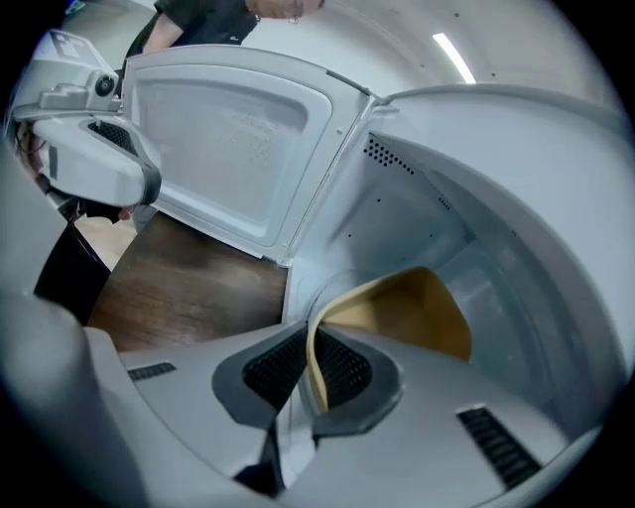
<question>Estimate, in the real 3D scene, the distance from the surface at (266, 135) to the surface at (426, 183).
1) 0.18 metres
2) 0.09 metres
3) 0.65 metres
4) 0.34 metres</question>
<answer>1) 0.18 metres</answer>
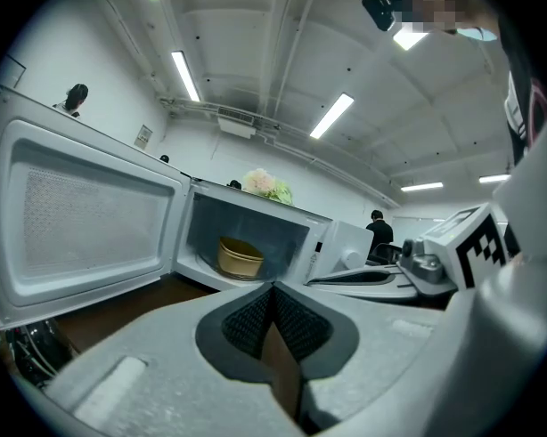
<question>Estimate, in the real 3D scene, the distance from the surface at (334, 150) to the surface at (273, 167).
1) 6.12 metres
2) 1.00 metres
3) 3.34 metres
4) 1.83 metres</question>
<answer>4) 1.83 metres</answer>
